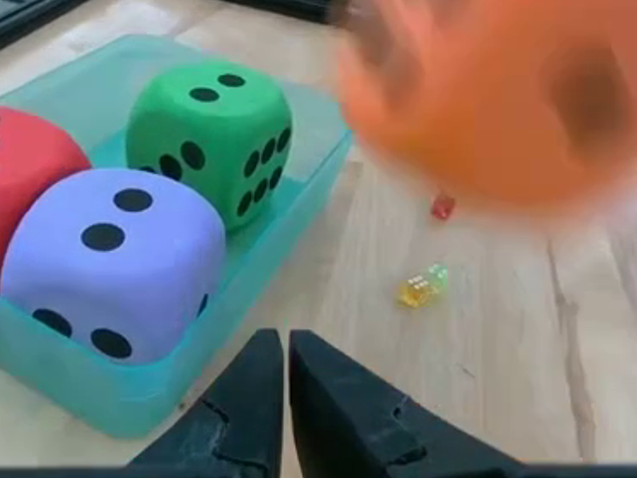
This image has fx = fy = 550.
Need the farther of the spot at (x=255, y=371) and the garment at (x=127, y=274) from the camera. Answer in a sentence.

I don't see any garment in this image.

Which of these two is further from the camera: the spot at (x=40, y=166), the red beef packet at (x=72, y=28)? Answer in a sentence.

This photo doesn't show any red beef packet.

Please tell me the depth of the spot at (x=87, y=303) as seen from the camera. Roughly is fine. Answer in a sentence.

The depth is 20 cm.

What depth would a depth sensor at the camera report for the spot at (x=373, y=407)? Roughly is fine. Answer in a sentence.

I'd say 7 cm.

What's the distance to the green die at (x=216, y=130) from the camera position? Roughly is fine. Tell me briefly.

Close to 30 cm.

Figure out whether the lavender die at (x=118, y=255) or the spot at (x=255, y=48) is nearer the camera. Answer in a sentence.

It's the lavender die at (x=118, y=255).

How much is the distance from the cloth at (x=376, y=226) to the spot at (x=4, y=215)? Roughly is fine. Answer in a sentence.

I'd need a view that shows the cloth, and this one doesn't.

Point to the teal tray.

(x=94, y=386)

